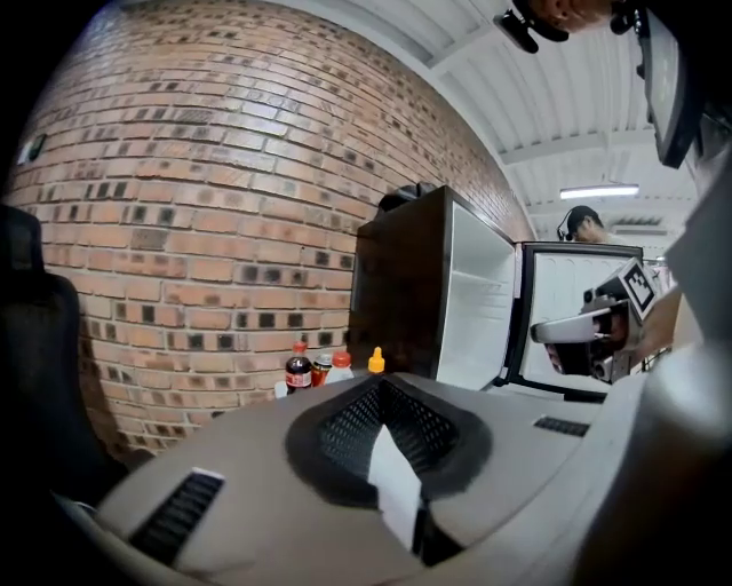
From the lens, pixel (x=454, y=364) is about 59 cm away.
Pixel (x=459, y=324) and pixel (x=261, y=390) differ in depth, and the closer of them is pixel (x=261, y=390).
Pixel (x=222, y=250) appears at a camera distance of 32 cm.
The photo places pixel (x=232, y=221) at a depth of 33 cm.
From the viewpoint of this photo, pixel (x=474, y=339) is 55 cm away.
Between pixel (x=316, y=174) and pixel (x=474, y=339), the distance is 74 cm.
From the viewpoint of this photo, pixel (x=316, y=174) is 43 cm away.
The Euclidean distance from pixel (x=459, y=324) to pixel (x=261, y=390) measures 68 cm.
